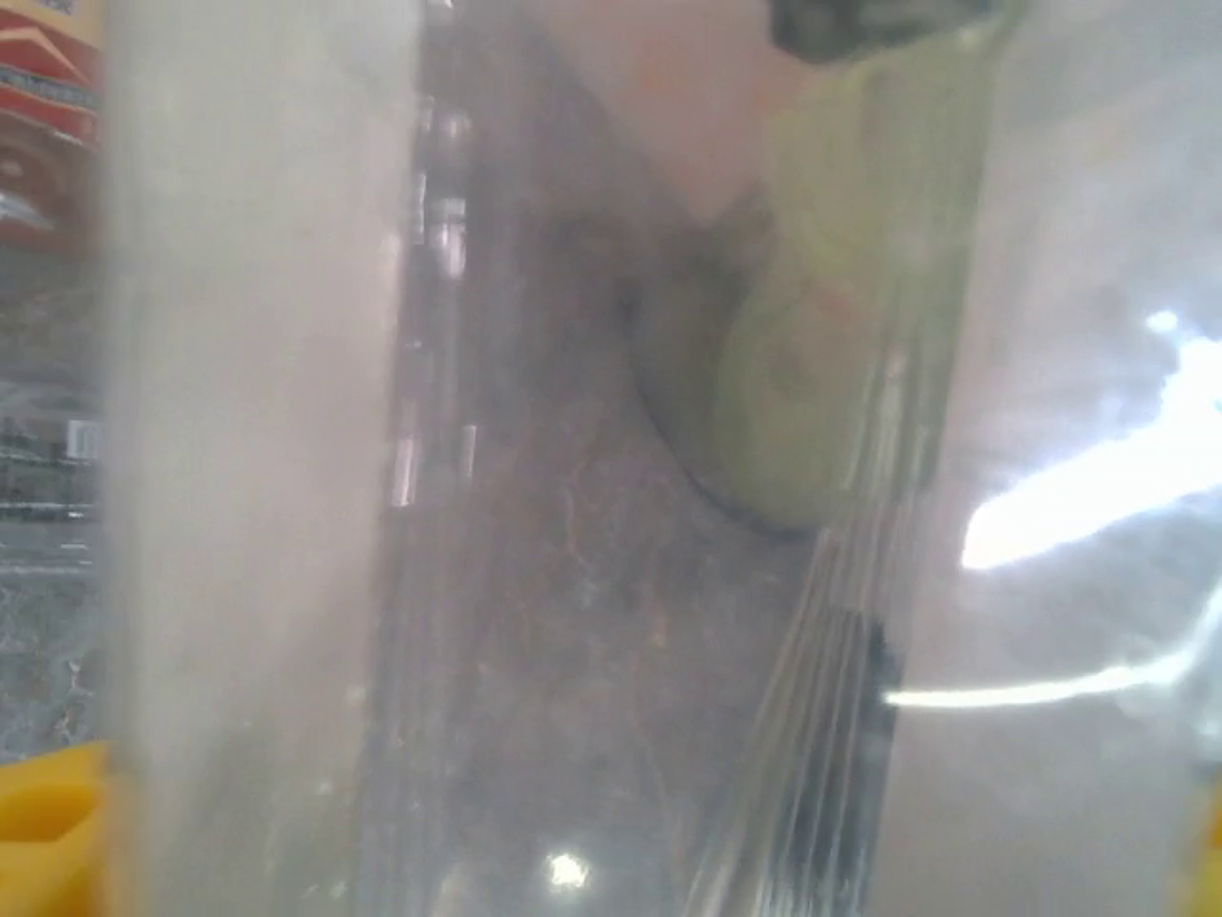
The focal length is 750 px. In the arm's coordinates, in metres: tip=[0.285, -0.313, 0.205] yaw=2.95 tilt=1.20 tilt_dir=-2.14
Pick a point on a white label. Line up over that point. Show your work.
White label: at (83, 447)
Going straight down, the gripper lands at: (165, 865)
Error right in the image ≈ -0.061 m
Error up in the image ≈ 0.117 m
Image right, in the arm's axes = (cos(yaw), sin(yaw)) = (cos(2.95), sin(2.95)) = (-0.982, 0.190)
Image up, in the arm's axes = (-sin(yaw), cos(yaw)) = (-0.190, -0.982)
Move = error right × image right + error up × image up = -0.061 × (-0.982, 0.190) + 0.117 × (-0.190, -0.982) = (0.038, -0.126) m
Goal = tip + move = (0.285, -0.313) + (0.038, -0.126) = (0.323, -0.439) m
Distance to move = √(0.038² + (-0.126)²) = 0.132 m
Lined up before the move (within 0.02 m)? 0.132 ≥ 0.02, so no
